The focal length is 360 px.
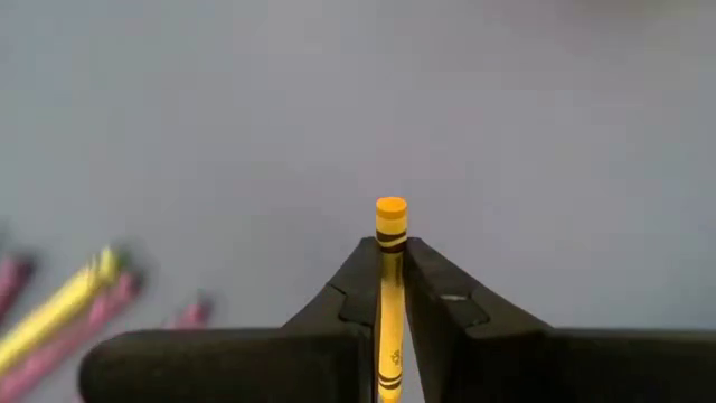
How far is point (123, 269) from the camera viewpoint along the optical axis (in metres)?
0.16

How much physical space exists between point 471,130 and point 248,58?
0.374 feet

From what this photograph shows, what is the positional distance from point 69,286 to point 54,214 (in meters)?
0.03

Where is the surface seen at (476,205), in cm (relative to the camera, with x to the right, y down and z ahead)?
(5.9, 0.3, 18.0)

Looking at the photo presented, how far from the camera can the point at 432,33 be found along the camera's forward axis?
18.2 cm

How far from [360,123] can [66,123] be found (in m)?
0.13

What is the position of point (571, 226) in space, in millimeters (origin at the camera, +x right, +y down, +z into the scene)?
(110, 14, 185)

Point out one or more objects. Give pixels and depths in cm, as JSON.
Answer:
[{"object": "yellow crayon", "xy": [389, 242], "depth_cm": 9.9}]

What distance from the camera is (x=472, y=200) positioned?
18.0 cm

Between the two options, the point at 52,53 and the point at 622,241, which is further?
the point at 622,241

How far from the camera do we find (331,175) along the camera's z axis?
0.17m

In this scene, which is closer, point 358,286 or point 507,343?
point 507,343

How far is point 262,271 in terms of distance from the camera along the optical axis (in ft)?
0.55

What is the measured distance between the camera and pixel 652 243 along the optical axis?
0.621ft

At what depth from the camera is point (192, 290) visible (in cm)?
16.5

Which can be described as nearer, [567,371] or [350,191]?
[567,371]

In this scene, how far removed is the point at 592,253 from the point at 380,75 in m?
0.14

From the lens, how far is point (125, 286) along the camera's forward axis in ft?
0.53
